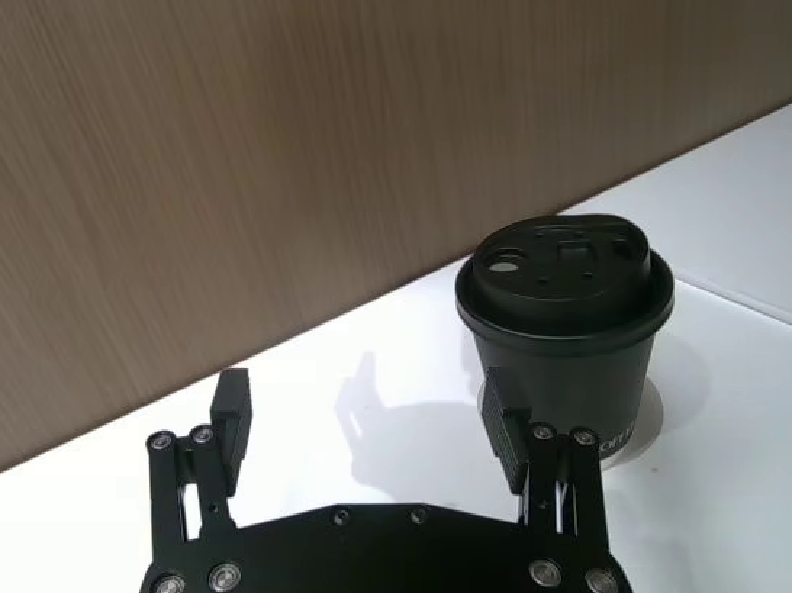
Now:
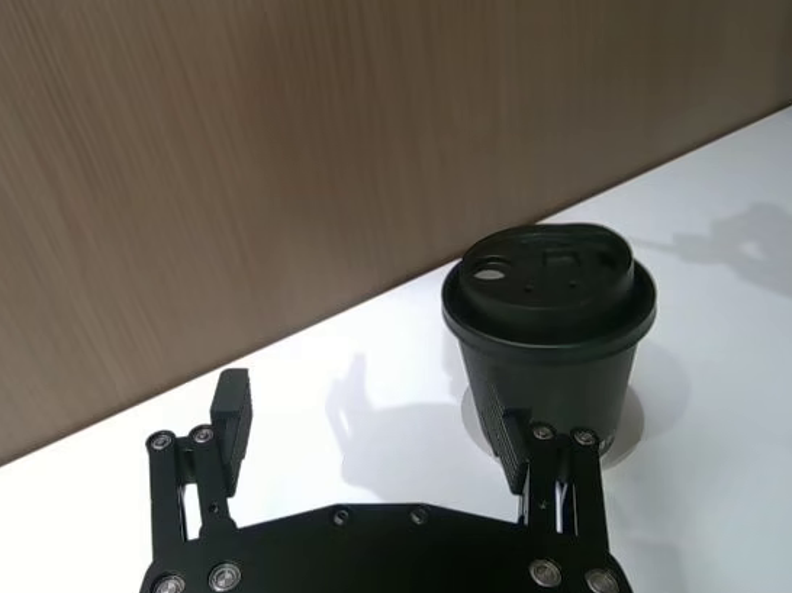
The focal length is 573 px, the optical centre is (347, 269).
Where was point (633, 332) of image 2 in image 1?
[649, 323]
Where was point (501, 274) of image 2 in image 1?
[515, 266]
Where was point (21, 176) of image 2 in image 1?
[36, 177]
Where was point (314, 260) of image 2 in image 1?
[328, 255]
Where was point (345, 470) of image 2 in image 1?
[356, 469]
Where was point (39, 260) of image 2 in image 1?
[56, 259]
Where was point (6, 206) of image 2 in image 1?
[23, 207]
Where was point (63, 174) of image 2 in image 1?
[77, 174]
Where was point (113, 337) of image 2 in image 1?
[130, 334]
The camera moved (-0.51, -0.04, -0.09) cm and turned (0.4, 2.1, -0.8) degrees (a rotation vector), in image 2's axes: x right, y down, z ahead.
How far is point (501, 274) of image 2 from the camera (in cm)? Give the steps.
Same point in image 1: (515, 266)
Lens distortion: small
Corrected for the turn = (515, 266) rotated by (-0.4, -2.1, 0.8) degrees = (492, 272)
Parallax in x = 492 - 501 = -9 px, too small to triangulate
Depth by eye ≈ 24.1 cm
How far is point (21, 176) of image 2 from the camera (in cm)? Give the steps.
Same point in image 1: (36, 177)
Lens distortion: small
Corrected for the turn = (36, 177) rotated by (-0.4, -2.1, 0.8) degrees = (10, 175)
Parallax in x = 10 - 21 = -11 px
Pixels from centre = 10 - 347 = -337 px
Depth = (focal length · move right - pixels from centre · move ahead) / parallax = (573 · (-0.51) - (-337) · (-0.09)) / (-11) = (-292.23 - 30.33) / (-11) = -322.56 / (-11) = 29.3 cm
